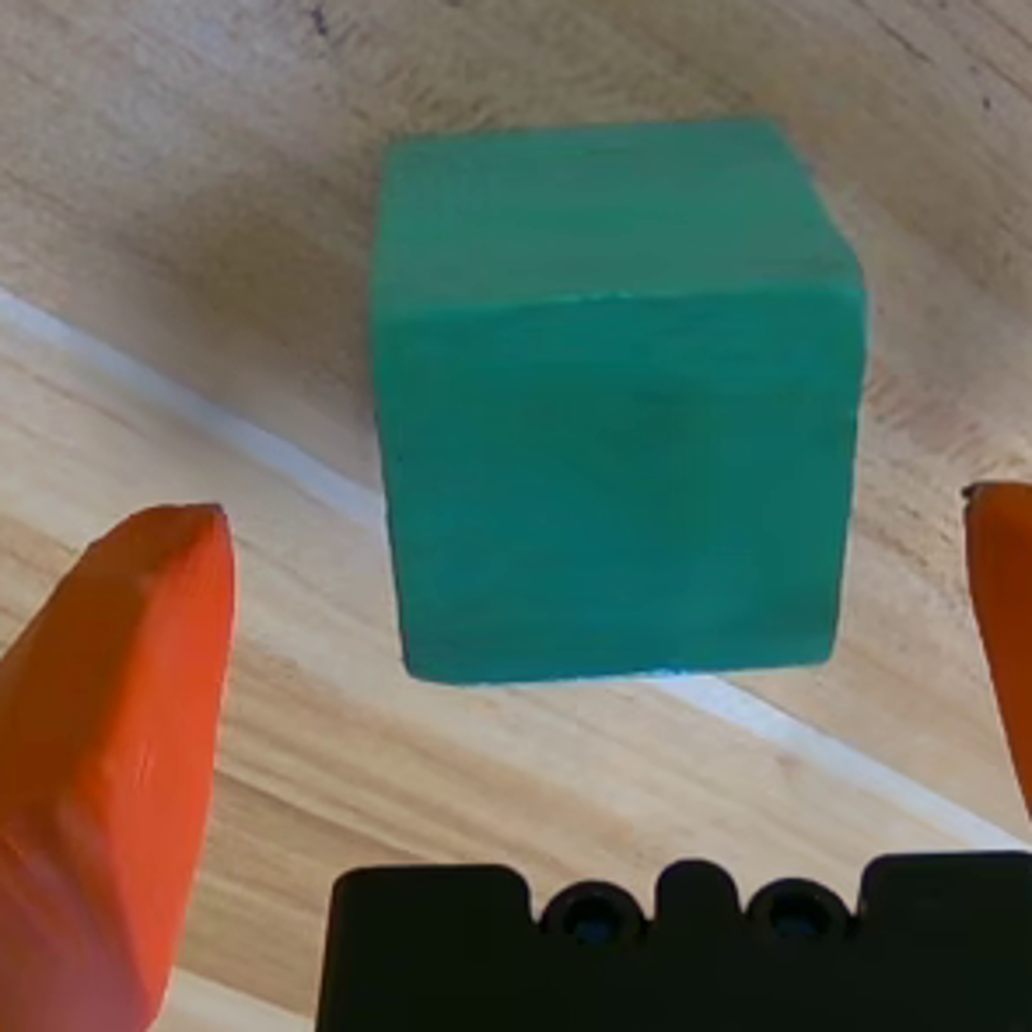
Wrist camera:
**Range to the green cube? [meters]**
Depth: 0.112m.

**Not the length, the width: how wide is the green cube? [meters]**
Somewhere near 0.040m.

